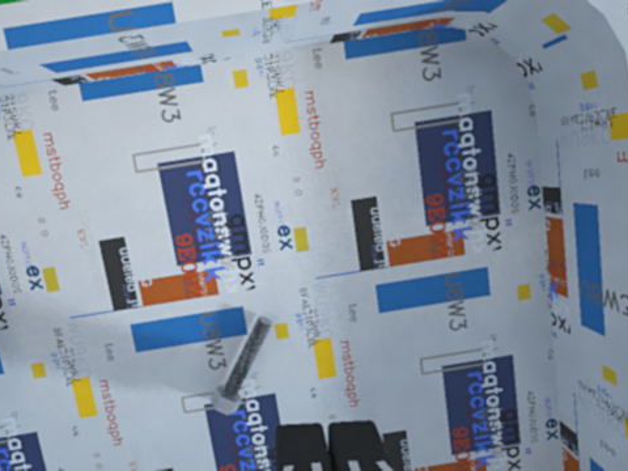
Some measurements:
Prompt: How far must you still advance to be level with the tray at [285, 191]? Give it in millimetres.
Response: Around 17 mm forward.

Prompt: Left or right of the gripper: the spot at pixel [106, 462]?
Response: For the spot at pixel [106, 462], it's left.

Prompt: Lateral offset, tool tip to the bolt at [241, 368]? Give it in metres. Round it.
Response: About 0.02 m to the left.

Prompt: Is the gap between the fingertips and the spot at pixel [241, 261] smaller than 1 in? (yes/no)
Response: no

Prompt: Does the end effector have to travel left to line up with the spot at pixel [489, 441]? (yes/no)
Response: no

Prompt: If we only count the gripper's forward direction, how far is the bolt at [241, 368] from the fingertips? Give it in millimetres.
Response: Around 12 mm forward.

